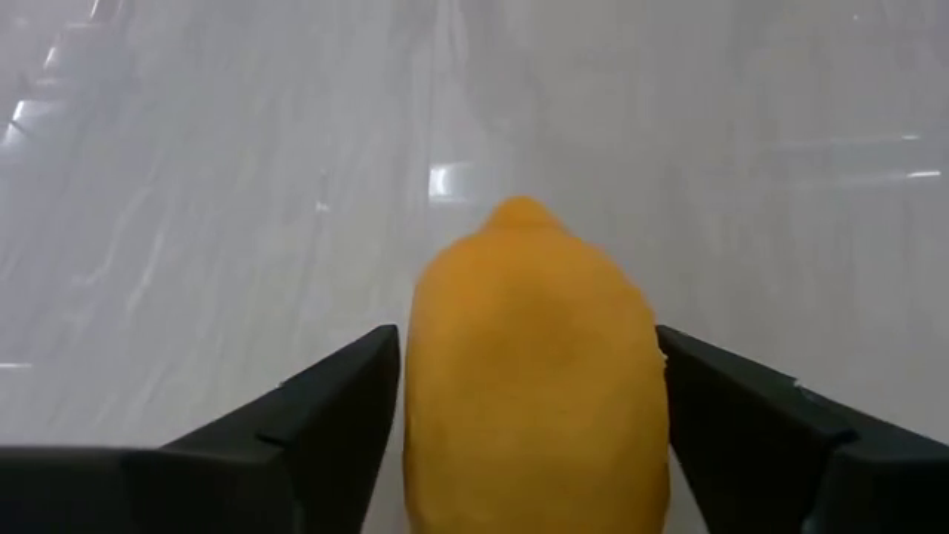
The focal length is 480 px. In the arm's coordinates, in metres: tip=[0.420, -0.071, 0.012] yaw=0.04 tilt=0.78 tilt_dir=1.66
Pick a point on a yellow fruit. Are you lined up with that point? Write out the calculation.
Yellow fruit: at (534, 392)
Where the gripper would land if lowered vertically: (522, 355)
Gap right in the image ≈ 0.000 m
Gap up in the image ≈ -0.015 m
Image right, in the arm's axes = (cos(yaw), sin(yaw)) = (cos(0.04), sin(0.04)) = (0.999, 0.040)
Image up, in the arm's axes = (-sin(yaw), cos(yaw)) = (-0.040, 0.999)
Move = gap right * image right + gap up * image up = 0.000 * (0.999, 0.040) + (-0.015) * (-0.040, 0.999) = (0.001, -0.015) m
Target = tip + move = (0.420, -0.071) + (0.001, -0.015) = (0.421, -0.086) m
Length of the move = sqrt(0.001^2 + (-0.015)^2) = 0.015 m
Lined up (within 0.02 m)? 0.015 < 0.02, so yes
